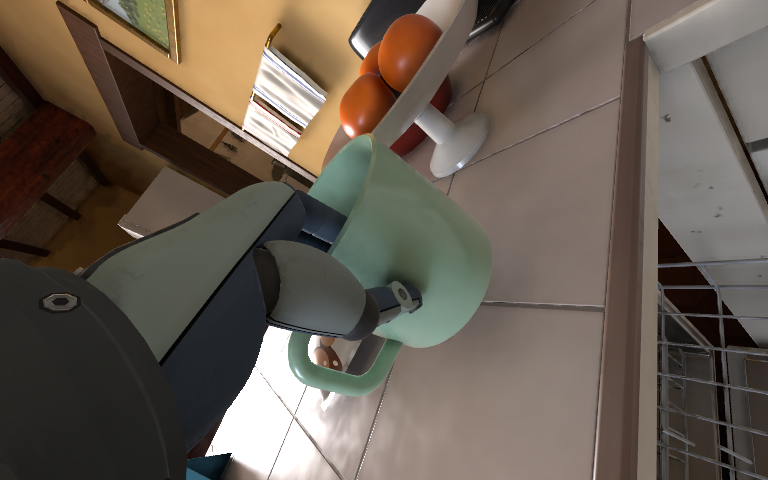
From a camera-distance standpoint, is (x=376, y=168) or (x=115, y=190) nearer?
(x=376, y=168)

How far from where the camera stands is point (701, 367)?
2.158ft

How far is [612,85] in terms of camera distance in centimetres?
23.8

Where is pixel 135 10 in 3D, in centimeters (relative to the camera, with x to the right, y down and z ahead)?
(-102.1, -94.3, 121.6)

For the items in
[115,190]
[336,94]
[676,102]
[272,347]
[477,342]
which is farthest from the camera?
[115,190]

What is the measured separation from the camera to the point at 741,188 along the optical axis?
1.075 ft

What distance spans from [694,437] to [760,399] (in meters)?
0.14

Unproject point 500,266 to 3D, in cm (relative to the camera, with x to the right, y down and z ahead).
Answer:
(9.4, 2.1, 23.9)

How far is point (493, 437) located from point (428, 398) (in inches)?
2.44

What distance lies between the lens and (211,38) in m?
1.22

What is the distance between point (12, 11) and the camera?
1527mm

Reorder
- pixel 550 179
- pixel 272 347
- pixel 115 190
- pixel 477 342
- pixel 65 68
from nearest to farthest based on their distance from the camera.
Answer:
pixel 477 342 → pixel 550 179 → pixel 272 347 → pixel 65 68 → pixel 115 190

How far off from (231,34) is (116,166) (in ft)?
11.07

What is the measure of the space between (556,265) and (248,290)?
0.20 m

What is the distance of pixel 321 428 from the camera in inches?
12.97

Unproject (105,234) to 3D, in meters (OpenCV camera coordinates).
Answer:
(-3.911, -0.077, 4.153)

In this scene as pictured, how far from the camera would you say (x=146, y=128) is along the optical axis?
96.66 inches

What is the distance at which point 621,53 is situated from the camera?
9.73 inches

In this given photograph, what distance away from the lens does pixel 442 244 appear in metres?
0.16

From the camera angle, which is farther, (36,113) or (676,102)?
(36,113)

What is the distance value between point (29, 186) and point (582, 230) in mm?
3586

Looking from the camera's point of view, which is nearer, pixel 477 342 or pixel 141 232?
pixel 477 342

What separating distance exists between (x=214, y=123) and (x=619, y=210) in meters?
6.13
